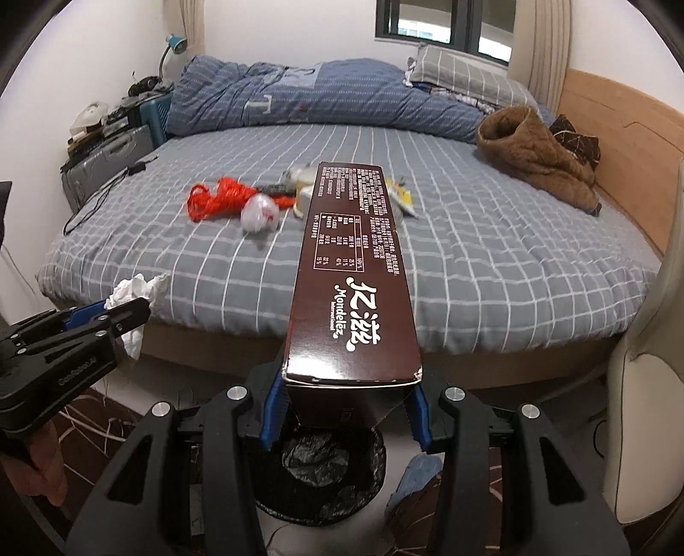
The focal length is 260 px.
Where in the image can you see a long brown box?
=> (x=353, y=274)
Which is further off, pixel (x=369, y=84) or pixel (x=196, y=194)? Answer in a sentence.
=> Between pixel (x=369, y=84) and pixel (x=196, y=194), the one lying at greater depth is pixel (x=369, y=84).
